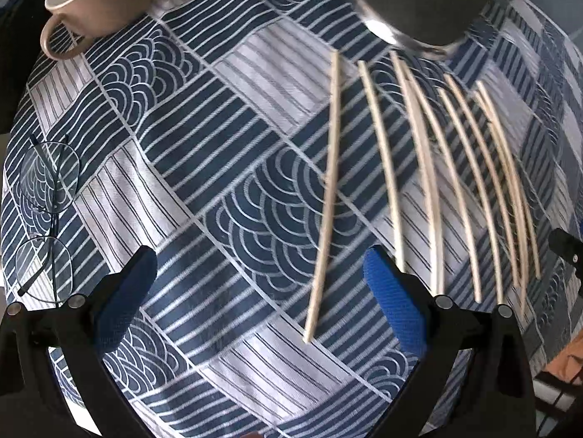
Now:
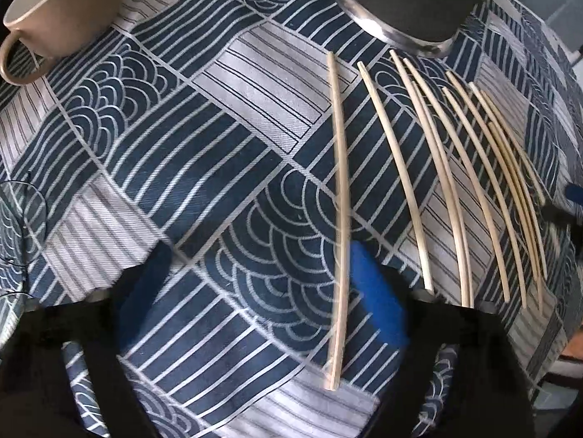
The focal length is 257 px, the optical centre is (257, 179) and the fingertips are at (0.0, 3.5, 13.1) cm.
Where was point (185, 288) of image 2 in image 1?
[187, 239]
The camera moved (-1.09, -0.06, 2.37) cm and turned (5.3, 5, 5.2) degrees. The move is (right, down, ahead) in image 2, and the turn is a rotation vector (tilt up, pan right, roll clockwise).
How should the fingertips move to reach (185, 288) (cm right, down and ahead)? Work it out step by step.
Same point in image 1: (187, 239)
Lens distortion: too large to triangulate
Depth ~ 9.3 cm
Right of the camera ~ -2.9 cm
Down from the camera ~ 4.3 cm
Offset = (right, down, depth) - fingertips = (-2.9, 4.3, 9.3) - (0.0, 3.5, 13.1) = (-2.9, 0.8, -3.8) cm
Between the fingers? maybe
